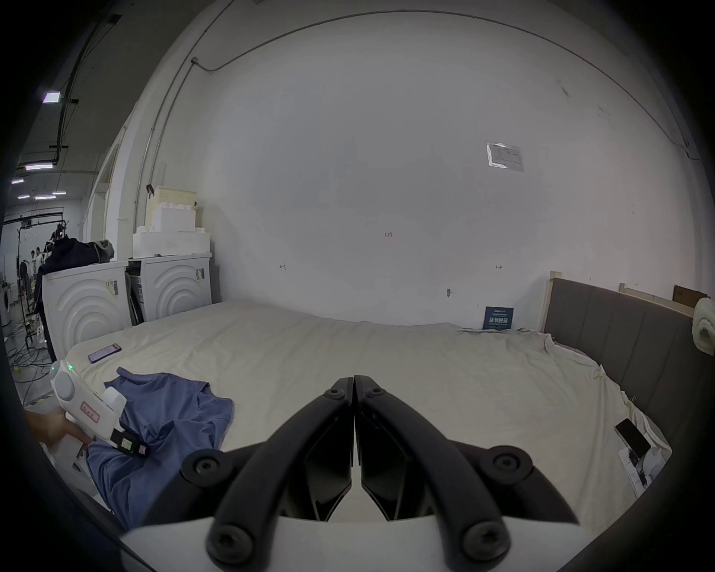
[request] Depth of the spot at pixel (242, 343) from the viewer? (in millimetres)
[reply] 723 millimetres
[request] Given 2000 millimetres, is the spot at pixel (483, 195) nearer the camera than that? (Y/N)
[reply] Y
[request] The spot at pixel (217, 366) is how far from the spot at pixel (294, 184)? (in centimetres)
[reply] 108.6 centimetres
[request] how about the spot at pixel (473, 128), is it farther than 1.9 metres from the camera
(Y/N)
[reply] N
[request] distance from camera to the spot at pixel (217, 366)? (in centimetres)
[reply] 53.6 centimetres
